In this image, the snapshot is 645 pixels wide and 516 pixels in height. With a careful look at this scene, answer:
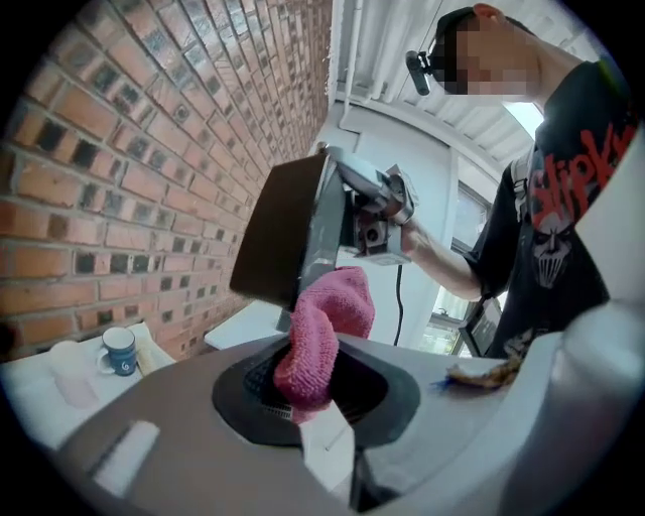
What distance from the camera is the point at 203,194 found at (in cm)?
37.6

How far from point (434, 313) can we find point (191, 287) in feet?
6.377

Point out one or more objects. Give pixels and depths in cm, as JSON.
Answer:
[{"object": "cloth", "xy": [318, 343], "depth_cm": 7.8}, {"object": "dispenser", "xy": [283, 237], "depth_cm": 10.0}]

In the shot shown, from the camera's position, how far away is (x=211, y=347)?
0.429 meters

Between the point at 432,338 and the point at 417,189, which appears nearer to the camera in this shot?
the point at 417,189

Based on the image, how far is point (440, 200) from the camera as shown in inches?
44.33

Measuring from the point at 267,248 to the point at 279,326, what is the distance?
2.384ft

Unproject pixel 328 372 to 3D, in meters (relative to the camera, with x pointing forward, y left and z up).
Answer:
(0.069, -0.002, -0.061)

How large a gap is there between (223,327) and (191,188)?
54.7 cm

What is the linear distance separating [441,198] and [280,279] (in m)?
1.598

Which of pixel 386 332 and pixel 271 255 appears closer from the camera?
pixel 271 255

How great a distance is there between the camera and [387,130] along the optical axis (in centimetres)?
115.5

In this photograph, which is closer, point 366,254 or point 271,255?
point 271,255

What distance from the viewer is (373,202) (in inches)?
7.45

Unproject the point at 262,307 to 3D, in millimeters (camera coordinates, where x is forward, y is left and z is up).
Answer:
(901, 396, -326)

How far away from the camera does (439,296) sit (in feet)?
4.450

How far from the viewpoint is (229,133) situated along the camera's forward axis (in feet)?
1.176

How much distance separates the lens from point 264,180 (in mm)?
696
